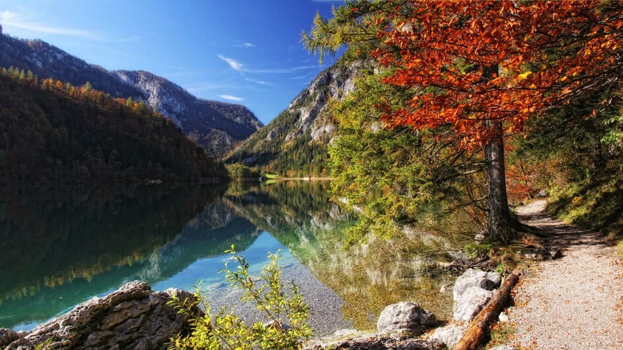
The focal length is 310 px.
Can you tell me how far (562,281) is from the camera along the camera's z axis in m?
7.02

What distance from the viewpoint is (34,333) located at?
5285 millimetres

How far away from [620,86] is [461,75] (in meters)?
5.90

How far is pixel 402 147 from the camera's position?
970cm

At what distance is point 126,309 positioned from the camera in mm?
6125

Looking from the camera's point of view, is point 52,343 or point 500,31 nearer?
point 500,31

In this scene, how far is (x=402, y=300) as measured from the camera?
31.3 ft

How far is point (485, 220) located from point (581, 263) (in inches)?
138

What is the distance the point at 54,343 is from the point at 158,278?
10.7 meters

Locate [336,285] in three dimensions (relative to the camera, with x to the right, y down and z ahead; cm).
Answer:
(97, 424, 1191)

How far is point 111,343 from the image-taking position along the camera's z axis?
5684 mm

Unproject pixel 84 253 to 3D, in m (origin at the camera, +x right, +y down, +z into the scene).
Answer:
(-14.07, 4.88, 19.22)

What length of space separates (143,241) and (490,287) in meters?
22.7

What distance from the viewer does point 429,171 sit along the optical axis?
928 centimetres

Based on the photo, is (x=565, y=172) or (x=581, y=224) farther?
(x=565, y=172)

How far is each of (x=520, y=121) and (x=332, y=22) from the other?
7.45 meters

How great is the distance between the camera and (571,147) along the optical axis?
11.9 m

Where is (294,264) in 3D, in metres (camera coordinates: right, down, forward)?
(-0.90, 4.64, 16.00)

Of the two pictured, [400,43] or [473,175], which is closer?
[400,43]

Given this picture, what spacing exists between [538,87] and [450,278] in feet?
27.7

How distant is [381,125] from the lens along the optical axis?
397 inches

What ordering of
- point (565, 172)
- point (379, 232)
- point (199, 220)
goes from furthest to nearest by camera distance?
1. point (199, 220)
2. point (565, 172)
3. point (379, 232)

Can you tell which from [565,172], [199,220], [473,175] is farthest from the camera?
[199,220]
